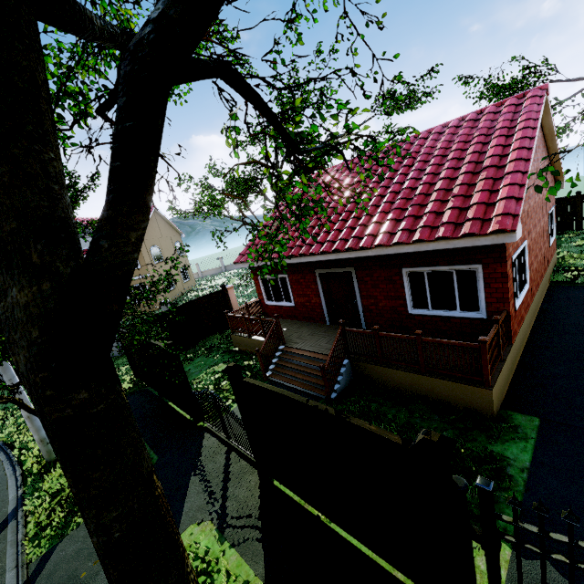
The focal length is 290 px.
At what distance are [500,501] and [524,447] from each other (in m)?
1.31

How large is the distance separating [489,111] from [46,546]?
16.2 meters

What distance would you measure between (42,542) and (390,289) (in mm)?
10322

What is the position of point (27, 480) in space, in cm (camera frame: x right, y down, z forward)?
(-751, 535, 830)

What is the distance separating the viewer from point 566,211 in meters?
18.4

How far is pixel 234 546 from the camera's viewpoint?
5.04 metres

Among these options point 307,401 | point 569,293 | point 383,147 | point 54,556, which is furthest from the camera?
point 569,293

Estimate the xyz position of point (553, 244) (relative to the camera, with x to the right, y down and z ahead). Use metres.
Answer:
(11.49, -2.10, 12.83)

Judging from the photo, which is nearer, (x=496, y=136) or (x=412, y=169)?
(x=496, y=136)

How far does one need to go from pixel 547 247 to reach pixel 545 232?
98cm

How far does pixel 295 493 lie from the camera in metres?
5.58

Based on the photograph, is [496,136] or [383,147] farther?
[496,136]

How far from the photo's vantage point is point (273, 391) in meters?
4.83

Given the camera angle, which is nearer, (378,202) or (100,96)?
(100,96)

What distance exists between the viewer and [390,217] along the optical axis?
8.51 meters

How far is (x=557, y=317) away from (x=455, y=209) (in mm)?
5723

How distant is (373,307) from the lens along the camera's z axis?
9711 mm

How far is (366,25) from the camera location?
5.68m

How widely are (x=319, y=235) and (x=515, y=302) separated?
605 centimetres

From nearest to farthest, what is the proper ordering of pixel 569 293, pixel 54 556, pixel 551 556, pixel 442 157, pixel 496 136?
pixel 551 556
pixel 54 556
pixel 496 136
pixel 442 157
pixel 569 293

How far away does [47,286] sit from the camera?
1.60m

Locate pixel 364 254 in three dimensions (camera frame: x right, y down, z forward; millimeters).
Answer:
(2121, -1107, 8539)

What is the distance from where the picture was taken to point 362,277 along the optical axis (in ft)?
31.6
